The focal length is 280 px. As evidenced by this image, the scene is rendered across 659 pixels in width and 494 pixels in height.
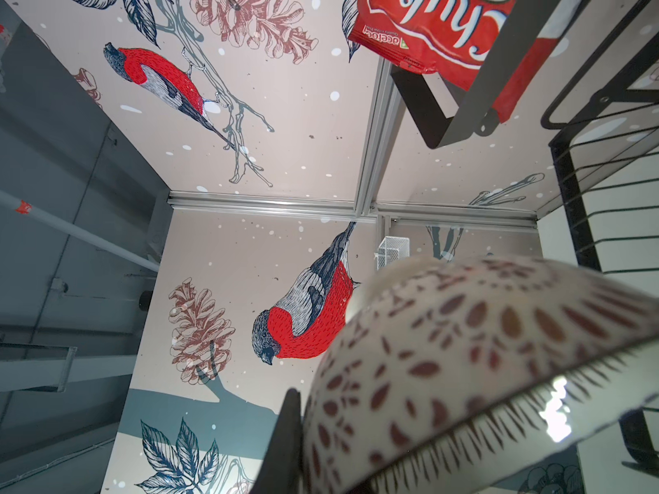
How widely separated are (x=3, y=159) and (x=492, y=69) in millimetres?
3061

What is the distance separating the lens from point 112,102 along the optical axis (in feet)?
1.603

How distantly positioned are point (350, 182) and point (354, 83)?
0.812ft

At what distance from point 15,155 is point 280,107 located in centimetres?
276.2

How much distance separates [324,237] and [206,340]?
38.1 cm

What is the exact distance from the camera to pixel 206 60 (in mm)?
409

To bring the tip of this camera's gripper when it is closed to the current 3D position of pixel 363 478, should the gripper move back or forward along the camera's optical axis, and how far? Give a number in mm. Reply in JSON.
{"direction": "back", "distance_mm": 42}

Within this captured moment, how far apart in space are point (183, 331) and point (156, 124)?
1.467 feet

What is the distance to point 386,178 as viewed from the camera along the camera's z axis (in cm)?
64.6

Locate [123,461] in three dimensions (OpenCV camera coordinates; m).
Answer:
(-0.455, 0.442, 0.586)

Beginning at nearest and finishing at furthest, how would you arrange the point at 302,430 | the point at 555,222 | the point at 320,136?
the point at 302,430
the point at 320,136
the point at 555,222

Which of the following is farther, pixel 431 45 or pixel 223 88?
pixel 223 88

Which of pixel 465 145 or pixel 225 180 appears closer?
pixel 465 145

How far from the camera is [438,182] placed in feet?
2.126

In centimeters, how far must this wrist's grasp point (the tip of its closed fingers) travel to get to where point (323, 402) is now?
3.2

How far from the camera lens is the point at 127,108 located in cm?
49.8

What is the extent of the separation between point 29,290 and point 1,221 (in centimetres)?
55.3

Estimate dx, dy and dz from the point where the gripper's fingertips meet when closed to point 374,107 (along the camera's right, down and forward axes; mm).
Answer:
(74, -246, 324)

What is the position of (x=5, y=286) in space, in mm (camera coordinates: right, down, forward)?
(-2441, 279, 1929)

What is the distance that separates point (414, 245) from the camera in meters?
0.737

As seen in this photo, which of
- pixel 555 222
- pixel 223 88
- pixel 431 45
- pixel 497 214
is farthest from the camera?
pixel 497 214

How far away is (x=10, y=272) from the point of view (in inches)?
76.78

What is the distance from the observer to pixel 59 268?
230.4 centimetres

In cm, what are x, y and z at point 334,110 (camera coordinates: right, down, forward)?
(0.7, -22.3, 48.3)

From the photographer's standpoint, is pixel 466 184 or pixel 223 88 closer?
pixel 223 88

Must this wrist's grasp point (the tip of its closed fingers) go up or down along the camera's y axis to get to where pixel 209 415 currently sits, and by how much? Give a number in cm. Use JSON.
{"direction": "down", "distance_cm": 30.8}

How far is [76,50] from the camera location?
1.315 ft
